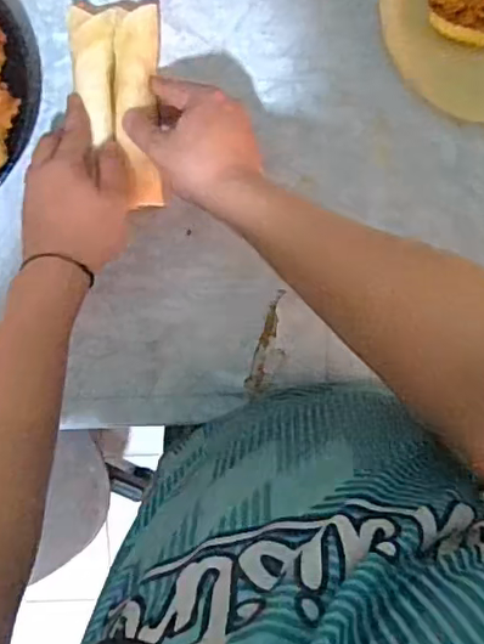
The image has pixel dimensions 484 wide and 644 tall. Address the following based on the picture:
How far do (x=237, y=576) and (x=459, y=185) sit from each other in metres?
0.400

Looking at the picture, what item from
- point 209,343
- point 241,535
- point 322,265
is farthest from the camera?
point 209,343

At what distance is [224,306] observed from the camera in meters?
0.586

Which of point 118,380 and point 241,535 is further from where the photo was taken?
point 118,380

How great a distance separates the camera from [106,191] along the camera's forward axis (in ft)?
1.637

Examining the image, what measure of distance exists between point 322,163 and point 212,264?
0.415ft

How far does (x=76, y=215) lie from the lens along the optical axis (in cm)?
48.6

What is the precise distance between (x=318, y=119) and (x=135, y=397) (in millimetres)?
284

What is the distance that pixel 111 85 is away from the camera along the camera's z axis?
0.540 m

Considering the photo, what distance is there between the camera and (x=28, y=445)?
1.363ft

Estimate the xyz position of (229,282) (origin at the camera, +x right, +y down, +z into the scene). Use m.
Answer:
(-0.011, -0.034, 0.581)

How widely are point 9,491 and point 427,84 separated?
43.6 centimetres

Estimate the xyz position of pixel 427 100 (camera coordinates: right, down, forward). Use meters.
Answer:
(0.152, -0.182, 0.554)

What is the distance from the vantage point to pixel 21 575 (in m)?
0.397

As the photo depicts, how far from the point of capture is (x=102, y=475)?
112.4 cm

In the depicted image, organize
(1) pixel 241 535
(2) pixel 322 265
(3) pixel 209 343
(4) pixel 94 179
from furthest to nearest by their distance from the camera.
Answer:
(3) pixel 209 343 > (4) pixel 94 179 > (2) pixel 322 265 > (1) pixel 241 535

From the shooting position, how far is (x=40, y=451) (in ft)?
1.389

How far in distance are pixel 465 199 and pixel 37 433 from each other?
388mm

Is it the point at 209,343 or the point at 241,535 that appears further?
the point at 209,343

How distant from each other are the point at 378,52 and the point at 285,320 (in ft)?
0.760

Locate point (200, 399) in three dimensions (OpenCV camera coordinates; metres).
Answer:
(-0.036, 0.067, 0.599)

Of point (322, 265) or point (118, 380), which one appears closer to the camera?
point (322, 265)

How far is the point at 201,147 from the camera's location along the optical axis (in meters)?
0.458
